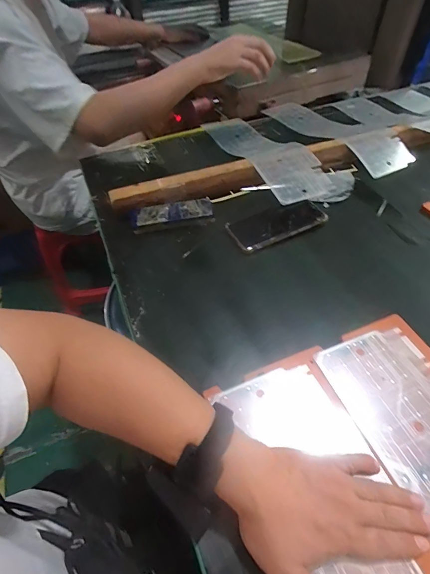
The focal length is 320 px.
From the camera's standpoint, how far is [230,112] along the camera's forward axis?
39.73 inches

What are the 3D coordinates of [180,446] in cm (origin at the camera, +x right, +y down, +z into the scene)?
(-2.8, 13.1, 26.6)

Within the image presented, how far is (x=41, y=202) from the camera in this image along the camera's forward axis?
3.327 feet

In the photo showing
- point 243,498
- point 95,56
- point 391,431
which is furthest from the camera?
point 95,56

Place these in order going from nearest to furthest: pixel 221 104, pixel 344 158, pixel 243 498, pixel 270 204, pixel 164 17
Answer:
pixel 243 498
pixel 270 204
pixel 344 158
pixel 221 104
pixel 164 17

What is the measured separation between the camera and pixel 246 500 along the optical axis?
26.1 centimetres

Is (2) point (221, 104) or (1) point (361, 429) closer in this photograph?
(1) point (361, 429)

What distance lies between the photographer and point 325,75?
3.305 ft

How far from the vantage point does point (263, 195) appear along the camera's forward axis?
0.607m

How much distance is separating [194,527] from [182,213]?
44.0cm

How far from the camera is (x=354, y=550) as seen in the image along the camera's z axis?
265 mm

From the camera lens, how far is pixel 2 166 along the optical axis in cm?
91.2

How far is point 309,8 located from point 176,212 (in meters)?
1.247

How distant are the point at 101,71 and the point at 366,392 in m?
1.671

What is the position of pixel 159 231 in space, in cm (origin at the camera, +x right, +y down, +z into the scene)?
(-9.5, -9.6, 55.7)

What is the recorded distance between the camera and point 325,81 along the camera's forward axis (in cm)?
102.6

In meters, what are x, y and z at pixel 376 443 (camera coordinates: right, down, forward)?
(0.164, 0.159, 0.328)

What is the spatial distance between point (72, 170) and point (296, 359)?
3.033 ft

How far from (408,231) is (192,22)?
1.909m

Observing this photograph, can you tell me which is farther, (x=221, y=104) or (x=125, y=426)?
(x=221, y=104)

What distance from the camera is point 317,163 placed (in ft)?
2.064

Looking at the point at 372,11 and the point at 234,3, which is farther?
the point at 234,3

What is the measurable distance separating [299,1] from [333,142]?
41.10 inches
